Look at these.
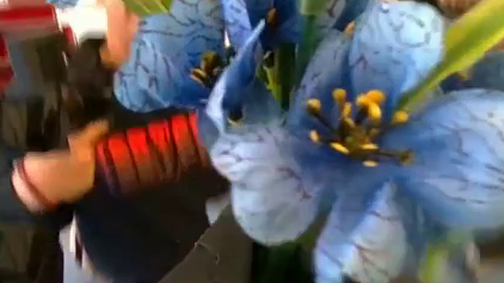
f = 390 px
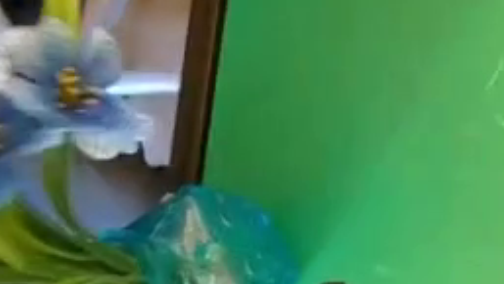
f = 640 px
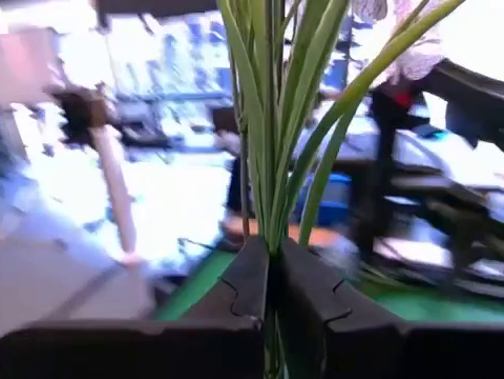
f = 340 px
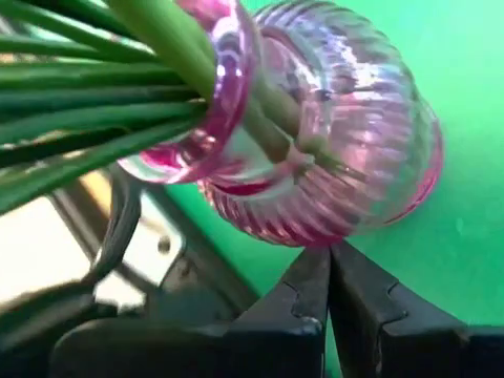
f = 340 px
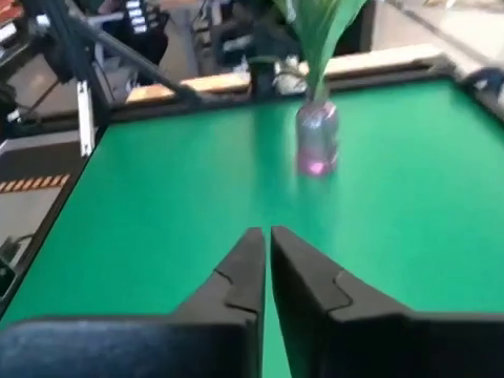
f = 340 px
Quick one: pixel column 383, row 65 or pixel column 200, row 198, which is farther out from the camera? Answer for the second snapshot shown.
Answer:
Pixel column 383, row 65.
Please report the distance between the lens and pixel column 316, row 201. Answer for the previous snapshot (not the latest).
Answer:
8.7 centimeters.
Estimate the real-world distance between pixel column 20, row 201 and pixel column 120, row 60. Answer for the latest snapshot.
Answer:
186.6 centimeters.
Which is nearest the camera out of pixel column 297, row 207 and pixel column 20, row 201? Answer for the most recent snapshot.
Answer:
Pixel column 297, row 207.
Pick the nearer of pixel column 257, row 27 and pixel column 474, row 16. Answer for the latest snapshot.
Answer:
Pixel column 257, row 27.
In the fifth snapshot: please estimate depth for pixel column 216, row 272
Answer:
7.3 centimeters.
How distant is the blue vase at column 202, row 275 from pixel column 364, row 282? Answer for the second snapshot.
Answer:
11.4 centimeters.
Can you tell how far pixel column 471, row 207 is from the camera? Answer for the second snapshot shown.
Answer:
32.7 centimeters.
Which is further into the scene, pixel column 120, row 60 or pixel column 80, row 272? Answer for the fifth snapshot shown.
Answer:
Pixel column 120, row 60.
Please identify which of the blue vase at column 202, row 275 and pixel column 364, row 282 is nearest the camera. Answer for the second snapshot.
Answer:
The blue vase at column 202, row 275.
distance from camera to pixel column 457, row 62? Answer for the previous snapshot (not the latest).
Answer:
14.7 centimeters.
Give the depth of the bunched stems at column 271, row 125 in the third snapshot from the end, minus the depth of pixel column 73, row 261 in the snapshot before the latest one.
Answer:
-17.0 centimeters.
